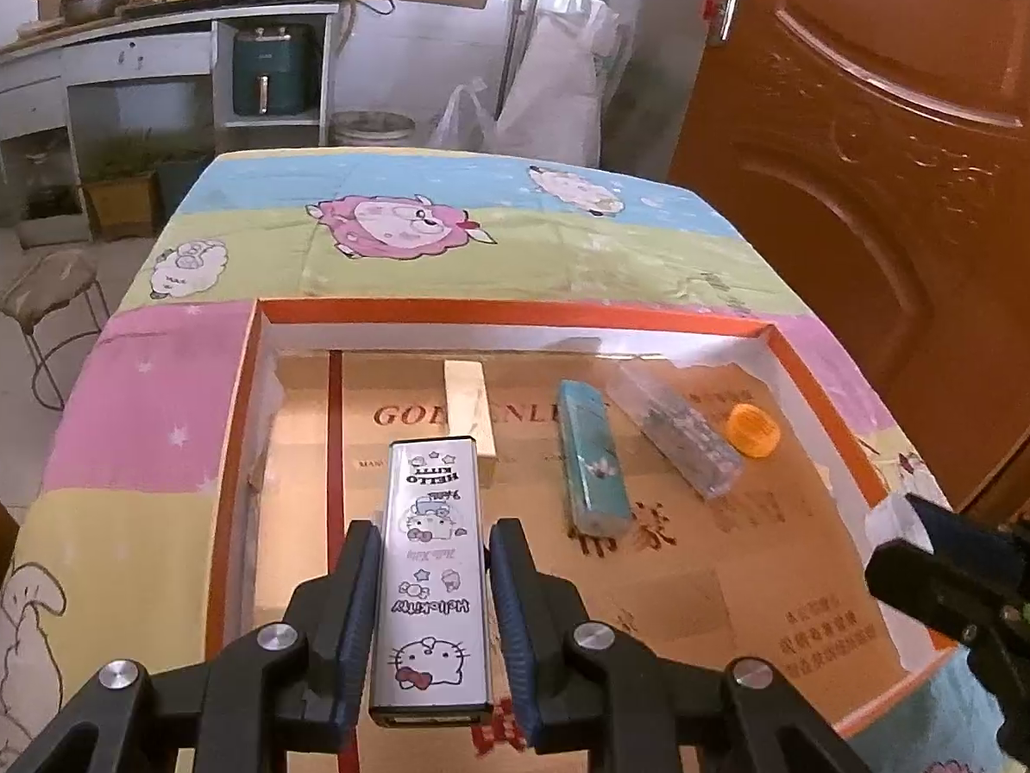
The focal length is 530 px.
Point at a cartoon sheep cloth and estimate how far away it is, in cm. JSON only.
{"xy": [367, 225], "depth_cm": 36.6}
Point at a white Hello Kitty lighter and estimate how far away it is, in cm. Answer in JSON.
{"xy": [430, 677], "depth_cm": 9.8}
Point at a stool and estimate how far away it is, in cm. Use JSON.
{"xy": [56, 276], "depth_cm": 90.8}
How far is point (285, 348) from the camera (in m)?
0.25
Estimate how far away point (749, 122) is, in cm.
69.8
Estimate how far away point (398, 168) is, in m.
0.46
